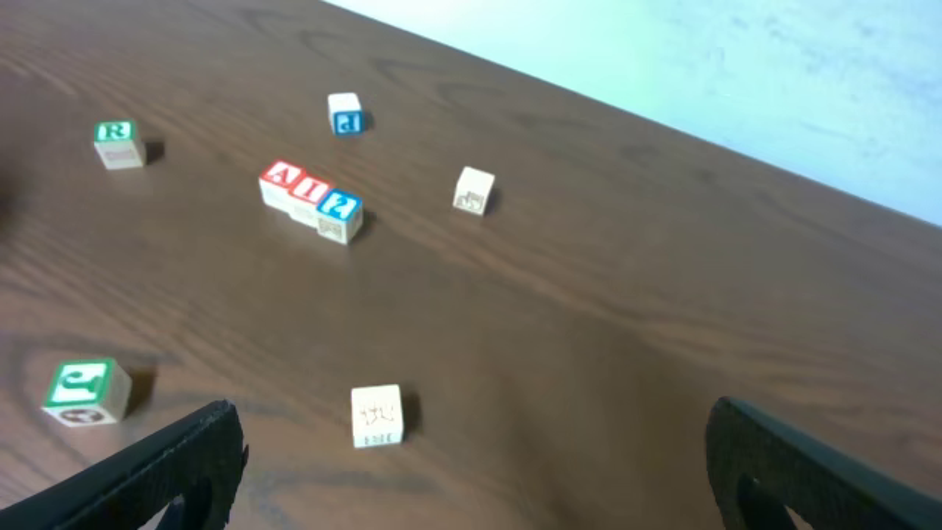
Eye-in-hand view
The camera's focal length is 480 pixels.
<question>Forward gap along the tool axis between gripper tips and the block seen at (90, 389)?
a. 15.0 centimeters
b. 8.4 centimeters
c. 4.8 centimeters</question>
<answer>a.</answer>
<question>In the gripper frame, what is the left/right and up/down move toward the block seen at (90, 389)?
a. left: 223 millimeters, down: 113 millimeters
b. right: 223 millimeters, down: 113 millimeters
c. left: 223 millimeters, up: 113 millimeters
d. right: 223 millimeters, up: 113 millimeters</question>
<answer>a.</answer>
